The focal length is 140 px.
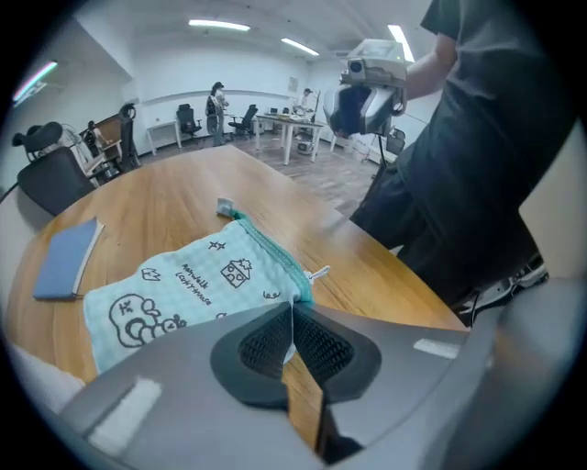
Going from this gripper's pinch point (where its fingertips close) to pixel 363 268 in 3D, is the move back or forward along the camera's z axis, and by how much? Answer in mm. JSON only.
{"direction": "forward", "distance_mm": 70}

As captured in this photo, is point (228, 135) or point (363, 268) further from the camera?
point (228, 135)

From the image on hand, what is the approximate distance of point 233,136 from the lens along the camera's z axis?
11.231 ft

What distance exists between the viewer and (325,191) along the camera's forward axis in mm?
1899

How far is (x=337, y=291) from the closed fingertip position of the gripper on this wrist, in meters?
0.06

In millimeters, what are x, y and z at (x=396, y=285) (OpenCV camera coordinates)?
(152, 75, 167)

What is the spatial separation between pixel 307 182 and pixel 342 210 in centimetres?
73.4

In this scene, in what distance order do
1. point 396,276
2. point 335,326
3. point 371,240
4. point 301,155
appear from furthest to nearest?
point 301,155 > point 371,240 > point 396,276 > point 335,326

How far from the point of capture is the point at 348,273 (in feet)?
0.56

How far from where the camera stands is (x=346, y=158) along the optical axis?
348.7 centimetres

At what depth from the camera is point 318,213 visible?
249 millimetres

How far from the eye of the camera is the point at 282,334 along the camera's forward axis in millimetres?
88

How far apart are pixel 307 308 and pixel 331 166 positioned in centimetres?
311.9

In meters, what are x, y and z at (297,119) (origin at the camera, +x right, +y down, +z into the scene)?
(0.092, -2.222, 2.200)

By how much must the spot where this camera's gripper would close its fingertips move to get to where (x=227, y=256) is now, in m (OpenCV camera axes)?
(-0.077, -0.030, 0.027)

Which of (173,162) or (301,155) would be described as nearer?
(173,162)

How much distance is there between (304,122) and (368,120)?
2.94 m

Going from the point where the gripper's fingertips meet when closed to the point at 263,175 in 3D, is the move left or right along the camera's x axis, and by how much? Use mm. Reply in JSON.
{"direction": "left", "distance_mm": 80}

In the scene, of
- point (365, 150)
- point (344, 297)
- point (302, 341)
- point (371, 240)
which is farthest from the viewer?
point (365, 150)

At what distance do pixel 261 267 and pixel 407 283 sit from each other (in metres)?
0.22

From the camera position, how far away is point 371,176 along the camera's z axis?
9.261 feet

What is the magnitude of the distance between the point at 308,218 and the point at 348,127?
5.81 inches

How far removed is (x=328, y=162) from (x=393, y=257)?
320.3 centimetres

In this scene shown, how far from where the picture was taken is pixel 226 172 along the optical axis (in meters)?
0.31

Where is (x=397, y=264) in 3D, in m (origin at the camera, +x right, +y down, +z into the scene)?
(0.175, 0.050, 0.195)

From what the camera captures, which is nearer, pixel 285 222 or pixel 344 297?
pixel 344 297

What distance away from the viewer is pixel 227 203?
0.649 ft
